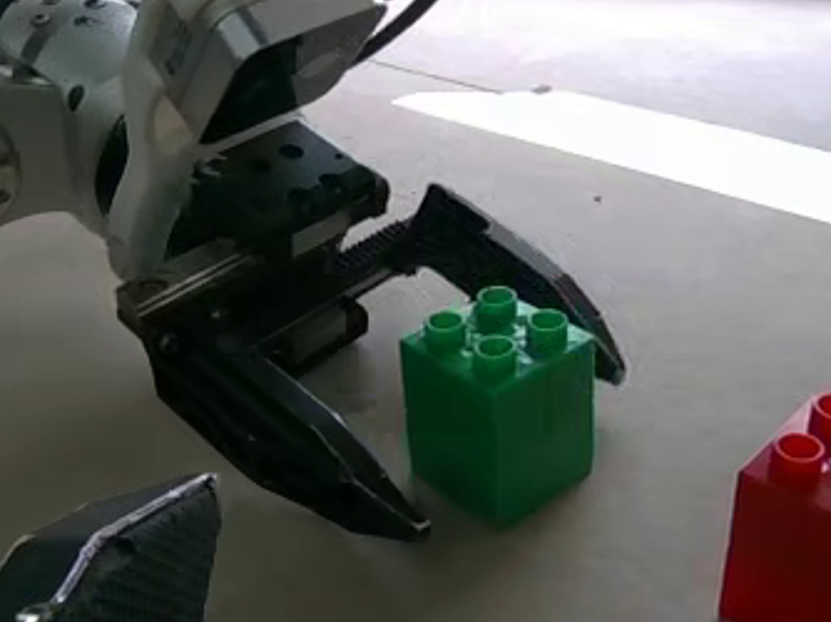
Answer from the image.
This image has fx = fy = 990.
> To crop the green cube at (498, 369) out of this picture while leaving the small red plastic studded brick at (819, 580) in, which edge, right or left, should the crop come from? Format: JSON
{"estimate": "left"}
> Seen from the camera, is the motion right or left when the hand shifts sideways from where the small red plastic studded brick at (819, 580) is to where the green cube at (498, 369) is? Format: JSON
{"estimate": "left"}
